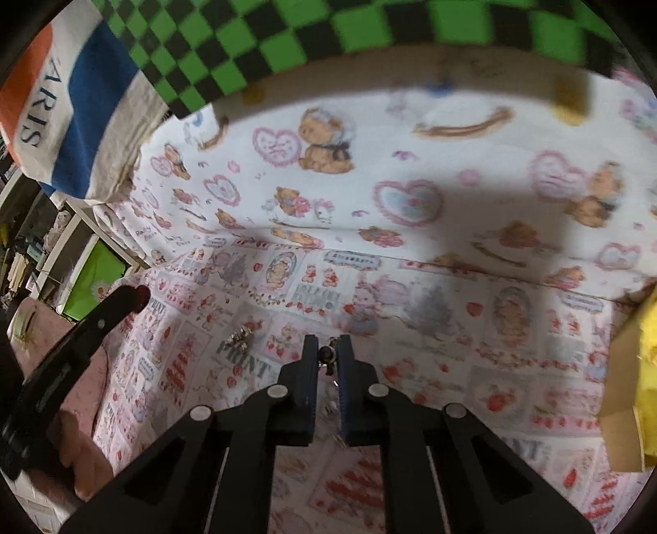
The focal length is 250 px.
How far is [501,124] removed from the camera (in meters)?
0.06

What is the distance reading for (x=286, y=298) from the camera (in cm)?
18.4

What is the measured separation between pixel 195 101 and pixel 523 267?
7.63 inches

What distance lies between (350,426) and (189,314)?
0.675 feet

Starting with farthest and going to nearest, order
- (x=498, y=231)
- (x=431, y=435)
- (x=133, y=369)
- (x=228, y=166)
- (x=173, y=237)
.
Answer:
(x=173, y=237), (x=133, y=369), (x=228, y=166), (x=498, y=231), (x=431, y=435)

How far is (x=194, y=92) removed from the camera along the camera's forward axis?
0.07 metres

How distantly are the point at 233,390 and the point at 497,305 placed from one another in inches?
7.17

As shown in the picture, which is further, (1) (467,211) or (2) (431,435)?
(1) (467,211)

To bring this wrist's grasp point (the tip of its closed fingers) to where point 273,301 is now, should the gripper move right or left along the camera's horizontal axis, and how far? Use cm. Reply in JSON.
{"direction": "left", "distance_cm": 4.2}

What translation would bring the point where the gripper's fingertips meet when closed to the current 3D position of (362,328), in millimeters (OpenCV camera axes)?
(21, -5, 24)

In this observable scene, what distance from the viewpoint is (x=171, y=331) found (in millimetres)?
215

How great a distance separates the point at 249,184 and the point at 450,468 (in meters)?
0.17

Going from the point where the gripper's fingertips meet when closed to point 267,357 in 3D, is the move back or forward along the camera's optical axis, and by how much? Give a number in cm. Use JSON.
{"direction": "forward", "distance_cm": 3.1}

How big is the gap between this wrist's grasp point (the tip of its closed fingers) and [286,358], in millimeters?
41

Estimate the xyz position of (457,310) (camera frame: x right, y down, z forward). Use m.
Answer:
(0.079, 0.020, 0.137)

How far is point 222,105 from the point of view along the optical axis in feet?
0.33

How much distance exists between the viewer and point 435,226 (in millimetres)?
122

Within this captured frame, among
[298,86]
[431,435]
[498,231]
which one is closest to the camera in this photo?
[431,435]

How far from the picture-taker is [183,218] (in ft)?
0.80

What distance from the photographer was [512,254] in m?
0.11

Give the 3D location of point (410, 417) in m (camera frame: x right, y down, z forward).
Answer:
(0.024, 0.040, 0.061)

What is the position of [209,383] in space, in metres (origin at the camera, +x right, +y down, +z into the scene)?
(-0.088, 0.080, 0.163)

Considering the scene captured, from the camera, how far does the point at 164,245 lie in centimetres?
37.9

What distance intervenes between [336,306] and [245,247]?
0.12 m

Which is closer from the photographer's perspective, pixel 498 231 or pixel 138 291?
pixel 498 231

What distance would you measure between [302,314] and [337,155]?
10.7 cm

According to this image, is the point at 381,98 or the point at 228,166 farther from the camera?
the point at 228,166
